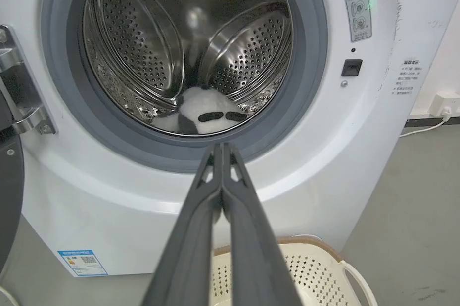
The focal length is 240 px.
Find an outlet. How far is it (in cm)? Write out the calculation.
Position in the image: (446, 99)
Edges: (439, 116), (449, 93)
Size in the image = √((449 − 439)² + (116 − 93)²) = 25 px
Physical size ≈ 9.9 cm
Depth = focal length × physical size ÷ size in the image = 240 × 9.9 ÷ 25 = 95.0 cm
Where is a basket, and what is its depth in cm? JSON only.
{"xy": [316, 265], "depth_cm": 47.0}
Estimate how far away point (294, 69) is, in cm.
32.3
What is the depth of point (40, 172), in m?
0.35
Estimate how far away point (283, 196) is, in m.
0.40
